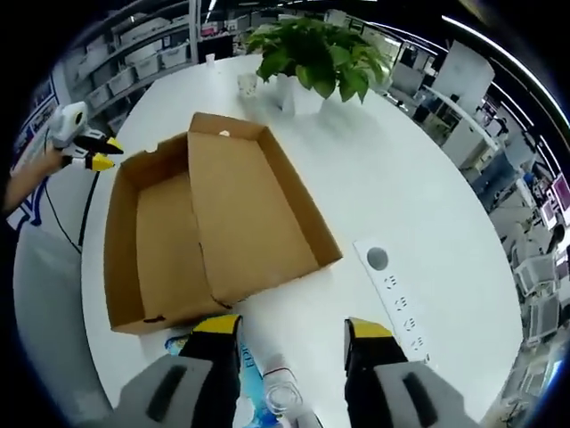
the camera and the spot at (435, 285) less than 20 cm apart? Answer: no
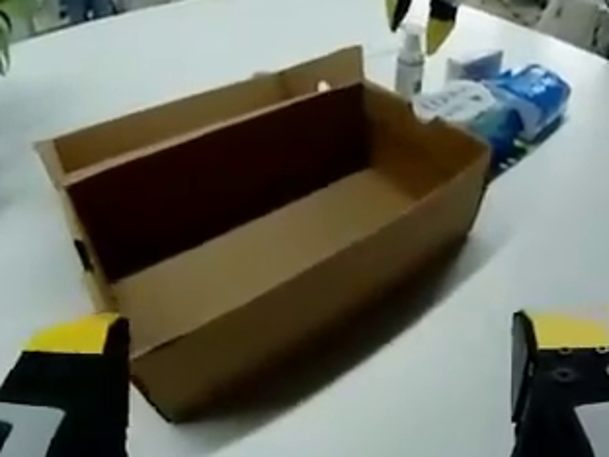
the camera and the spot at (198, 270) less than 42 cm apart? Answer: yes
